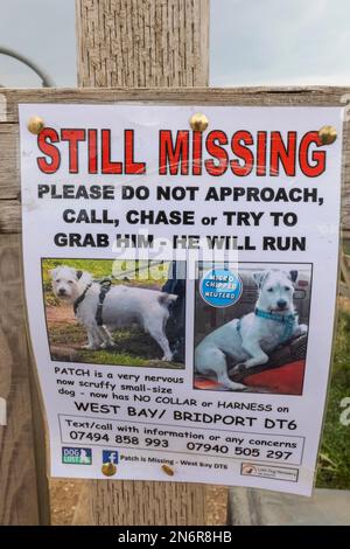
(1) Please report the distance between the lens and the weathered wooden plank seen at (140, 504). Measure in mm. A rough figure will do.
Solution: Close to 664 millimetres.
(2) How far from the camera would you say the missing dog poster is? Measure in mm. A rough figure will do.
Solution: 579 millimetres, roughly.
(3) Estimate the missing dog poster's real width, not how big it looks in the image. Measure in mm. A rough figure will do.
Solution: About 233 millimetres across.
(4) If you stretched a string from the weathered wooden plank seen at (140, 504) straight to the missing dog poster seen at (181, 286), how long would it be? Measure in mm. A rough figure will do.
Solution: Around 209 millimetres.
